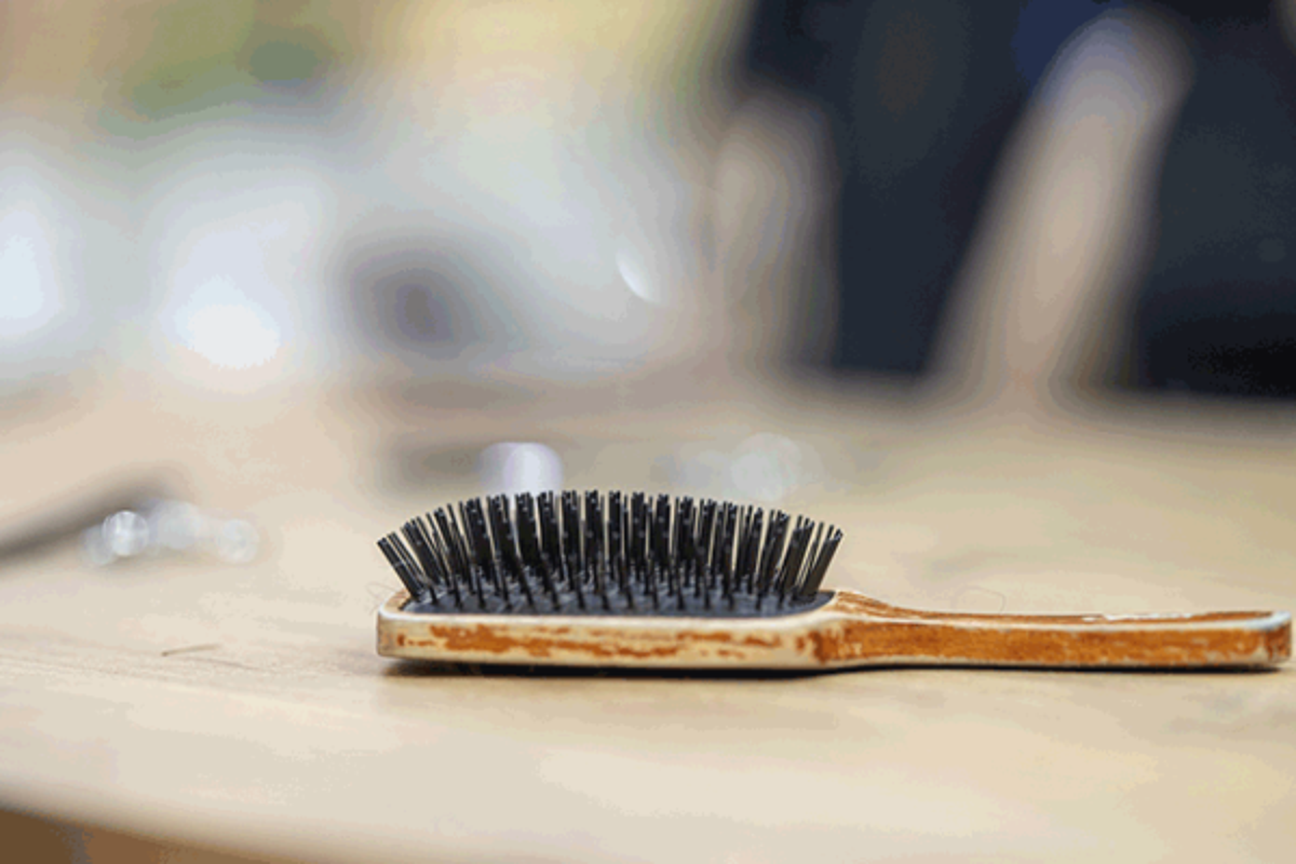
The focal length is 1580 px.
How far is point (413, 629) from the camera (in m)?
0.41
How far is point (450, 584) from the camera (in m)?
0.43
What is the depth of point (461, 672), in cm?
42.1
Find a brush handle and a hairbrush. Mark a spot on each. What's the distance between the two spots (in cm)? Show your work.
Brush handle: pixel (1050, 640), depth ≈ 40.8 cm
Hairbrush: pixel (722, 597), depth ≈ 41.9 cm
Offset in the image plane ≈ 8.5 cm
Depth offset = 41.9 - 40.8 = 1.1 cm
Distance = sqrt(offset in the image plane^2 + depth offset^2) = sqrt(8.5^2 + 1.1^2) = 8.6 cm
